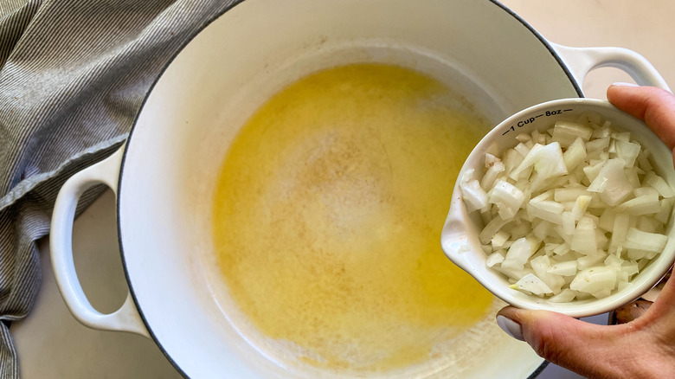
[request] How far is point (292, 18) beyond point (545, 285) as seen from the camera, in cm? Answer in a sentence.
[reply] The difference in camera distance, point (292, 18) minus point (545, 285), is 13.1 centimetres.
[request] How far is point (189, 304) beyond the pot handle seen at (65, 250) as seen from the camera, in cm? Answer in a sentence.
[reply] The difference in camera distance, point (189, 304) minus the pot handle seen at (65, 250), is 5.4 centimetres.
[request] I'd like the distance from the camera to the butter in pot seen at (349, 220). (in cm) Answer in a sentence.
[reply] Along the camera's viewing axis, the butter in pot seen at (349, 220) is 40.9 centimetres out.
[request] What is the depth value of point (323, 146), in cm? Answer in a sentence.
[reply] The image puts point (323, 146) at a depth of 42.5 centimetres.
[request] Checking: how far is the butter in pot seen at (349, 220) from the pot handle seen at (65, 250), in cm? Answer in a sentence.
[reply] The direct distance between the butter in pot seen at (349, 220) and the pot handle seen at (65, 250) works out to 17.0 centimetres.
